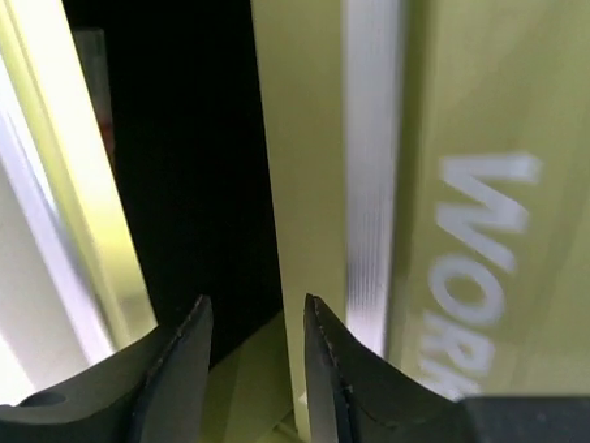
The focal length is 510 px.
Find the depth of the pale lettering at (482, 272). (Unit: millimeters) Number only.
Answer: 109
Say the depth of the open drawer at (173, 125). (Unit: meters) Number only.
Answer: 0.203
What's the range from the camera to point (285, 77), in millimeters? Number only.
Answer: 126
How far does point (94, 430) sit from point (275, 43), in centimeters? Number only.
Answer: 9.6
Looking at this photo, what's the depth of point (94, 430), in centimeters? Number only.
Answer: 5.5
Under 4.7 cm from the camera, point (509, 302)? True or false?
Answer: False.
